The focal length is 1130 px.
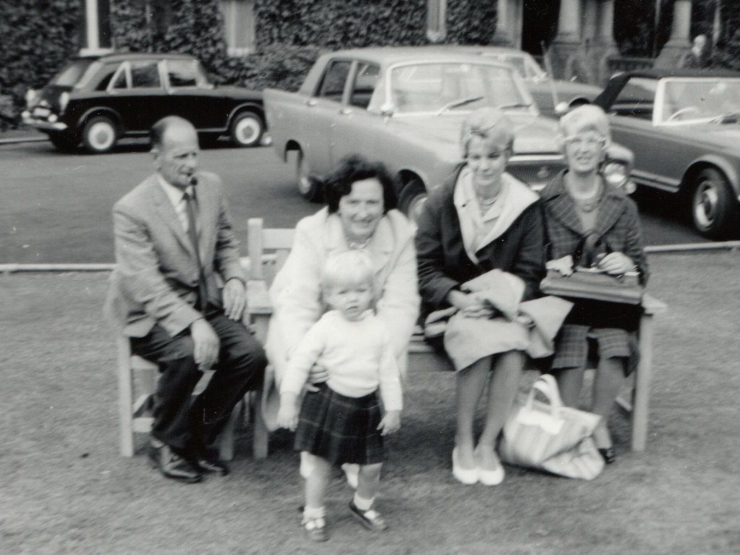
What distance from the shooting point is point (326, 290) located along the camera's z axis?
420cm

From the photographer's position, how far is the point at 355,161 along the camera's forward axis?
176 inches

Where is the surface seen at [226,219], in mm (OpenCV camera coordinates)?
(-640, -260, 5024)

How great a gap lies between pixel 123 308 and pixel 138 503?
81 cm

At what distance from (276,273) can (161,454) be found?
1.31 metres

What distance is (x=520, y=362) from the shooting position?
15.5ft

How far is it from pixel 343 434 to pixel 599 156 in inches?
69.9

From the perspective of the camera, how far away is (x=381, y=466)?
4.66m

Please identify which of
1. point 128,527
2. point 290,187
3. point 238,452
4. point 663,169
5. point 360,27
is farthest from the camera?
point 360,27

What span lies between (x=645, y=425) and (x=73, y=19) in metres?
19.1

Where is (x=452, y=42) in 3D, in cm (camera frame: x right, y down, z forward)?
(193, -547, 2637)

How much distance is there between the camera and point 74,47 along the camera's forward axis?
2192cm

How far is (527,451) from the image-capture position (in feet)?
15.5

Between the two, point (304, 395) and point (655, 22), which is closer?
point (304, 395)

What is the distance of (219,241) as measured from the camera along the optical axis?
197 inches

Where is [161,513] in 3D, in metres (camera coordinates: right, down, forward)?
(-0.80, 0.90, 4.30)

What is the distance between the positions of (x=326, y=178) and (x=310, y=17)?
20542mm

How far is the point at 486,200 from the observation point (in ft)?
15.9

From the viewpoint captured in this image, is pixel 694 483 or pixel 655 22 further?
pixel 655 22

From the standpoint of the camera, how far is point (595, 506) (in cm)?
446

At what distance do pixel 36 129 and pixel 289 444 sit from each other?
14.1 meters

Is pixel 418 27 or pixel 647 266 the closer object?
pixel 647 266

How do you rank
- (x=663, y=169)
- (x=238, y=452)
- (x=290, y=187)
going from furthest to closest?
(x=290, y=187) → (x=663, y=169) → (x=238, y=452)
